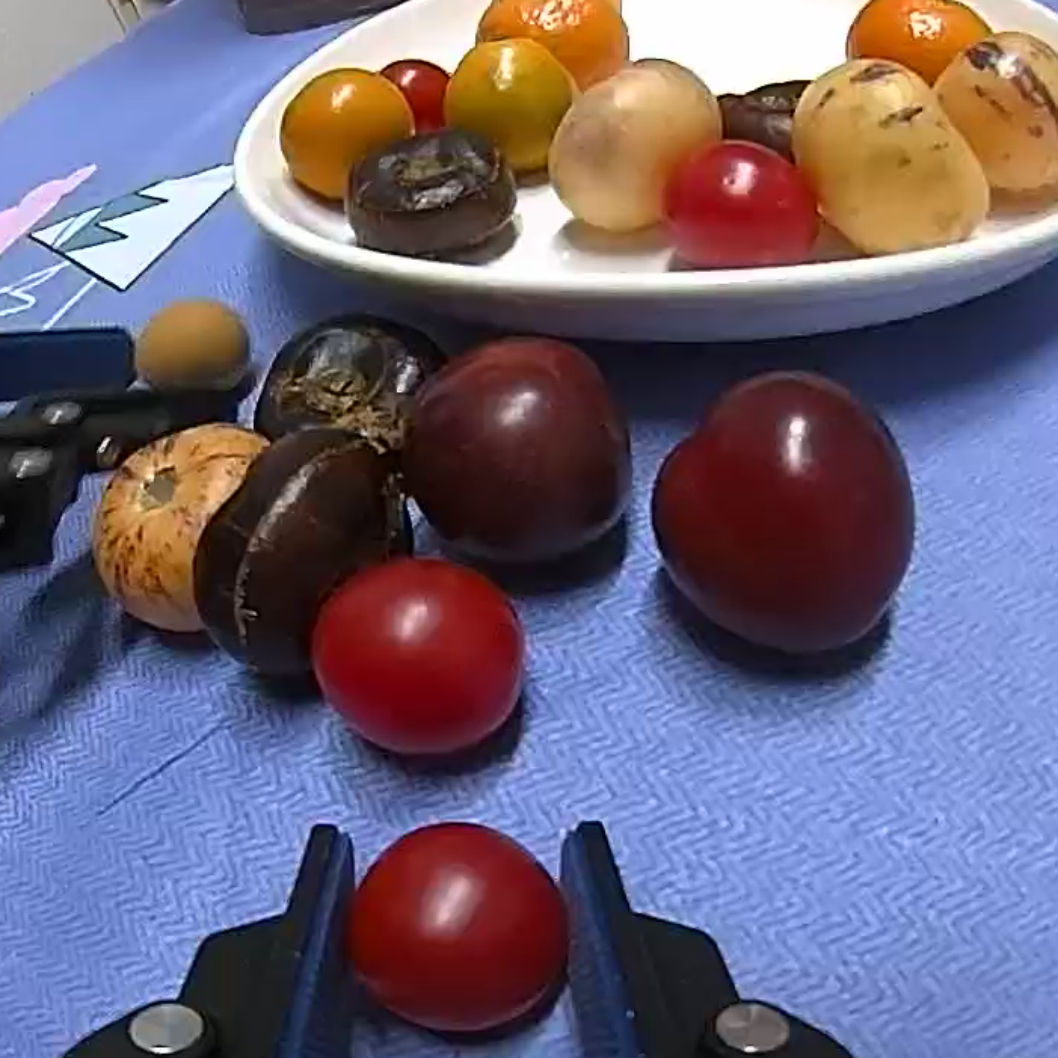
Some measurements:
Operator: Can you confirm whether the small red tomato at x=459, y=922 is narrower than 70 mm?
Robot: Yes
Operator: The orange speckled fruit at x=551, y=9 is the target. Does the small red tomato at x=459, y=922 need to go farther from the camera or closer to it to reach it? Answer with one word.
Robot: farther
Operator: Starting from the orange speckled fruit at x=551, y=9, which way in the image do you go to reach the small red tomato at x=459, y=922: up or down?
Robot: down
